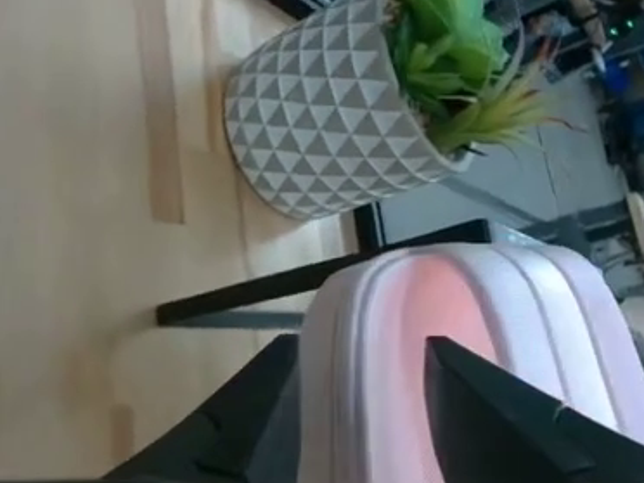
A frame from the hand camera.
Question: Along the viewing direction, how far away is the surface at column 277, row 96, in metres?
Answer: Somewhere near 0.346m.

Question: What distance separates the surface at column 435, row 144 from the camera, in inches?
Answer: Its depth is about 13.3in.

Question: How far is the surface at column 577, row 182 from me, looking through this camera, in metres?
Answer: The surface at column 577, row 182 sits about 4.453m away.

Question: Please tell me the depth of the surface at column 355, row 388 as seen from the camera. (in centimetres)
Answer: The camera is 12.4cm from the surface at column 355, row 388.

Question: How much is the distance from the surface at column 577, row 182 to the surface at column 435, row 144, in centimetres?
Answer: Somewhere around 457.0cm.

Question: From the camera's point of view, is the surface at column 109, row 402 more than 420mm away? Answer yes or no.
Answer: no

